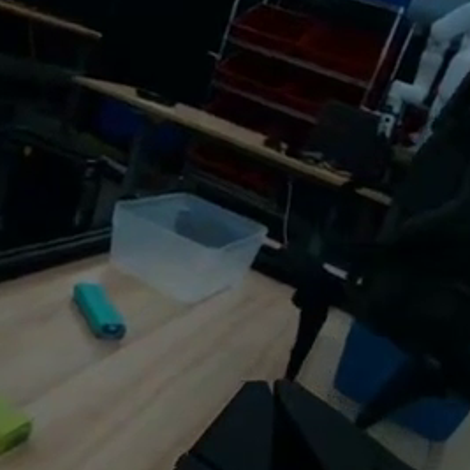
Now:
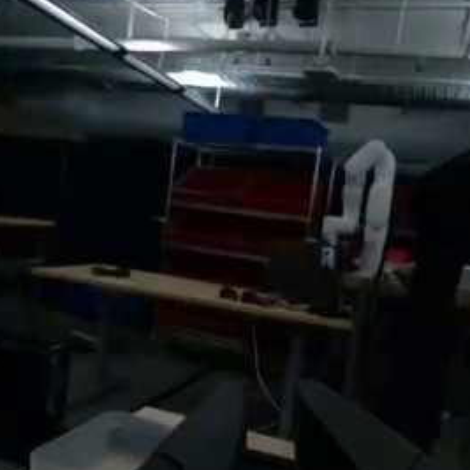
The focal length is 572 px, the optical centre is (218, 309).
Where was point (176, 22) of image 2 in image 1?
out of view
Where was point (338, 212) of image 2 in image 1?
[410, 79]
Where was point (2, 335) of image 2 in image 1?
[39, 138]
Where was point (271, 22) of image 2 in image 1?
out of view
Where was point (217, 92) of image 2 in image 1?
out of view
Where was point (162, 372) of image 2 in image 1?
hidden
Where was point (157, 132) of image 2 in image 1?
out of view
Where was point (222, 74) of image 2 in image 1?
out of view
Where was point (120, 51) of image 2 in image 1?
out of view
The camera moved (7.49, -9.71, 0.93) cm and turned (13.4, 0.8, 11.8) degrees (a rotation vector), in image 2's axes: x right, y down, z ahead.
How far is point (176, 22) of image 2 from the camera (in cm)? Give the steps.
In image 1: out of view, so can't triangulate
Depth by eye ≈ 432.1 cm
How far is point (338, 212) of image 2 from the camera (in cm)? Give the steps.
In image 1: (410, 79)
Lens distortion: small
With the camera's turn undone = (410, 79) rotated by (-13.4, -0.8, -11.8) degrees = (354, 193)
Parallax in y = 193 - 212 = -19 px
Pixels from centre = 193 - 309 = -116 px
Depth = (focal length × move down - pixels from centre × move ahead) / parallax = (572 × (-9.71) - (-116) × 0.93) / (-19) = (-5554.12 - (-107.88)) / (-19) = -5446.24 / (-19) = 286.6 cm
